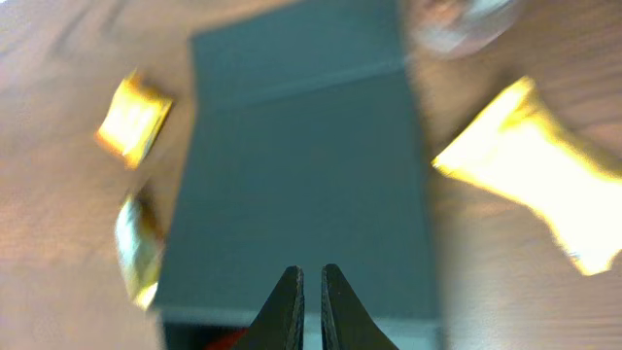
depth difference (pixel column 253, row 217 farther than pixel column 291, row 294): 6 inches
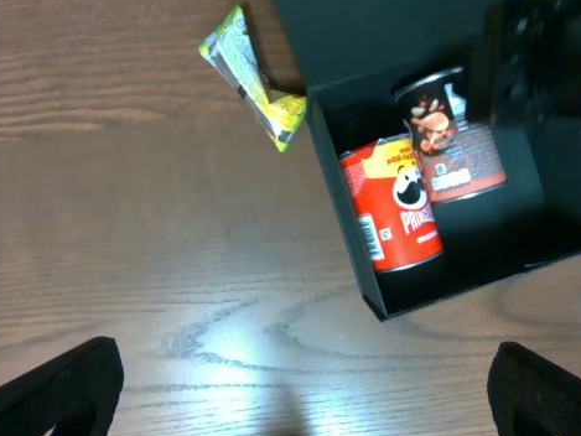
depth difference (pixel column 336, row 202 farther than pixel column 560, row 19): 6 inches
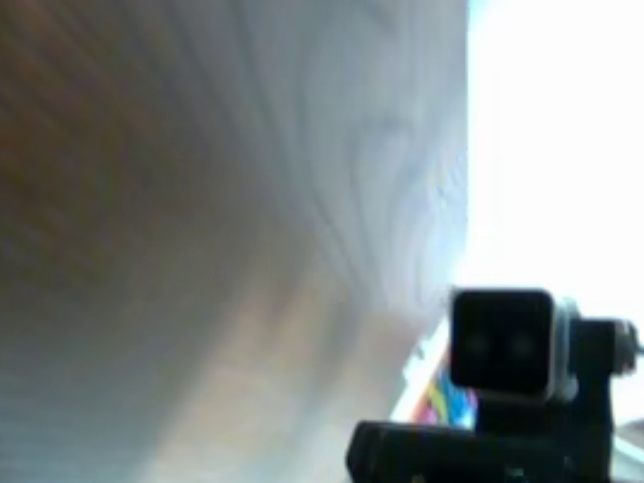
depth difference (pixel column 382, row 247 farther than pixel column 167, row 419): 10 inches
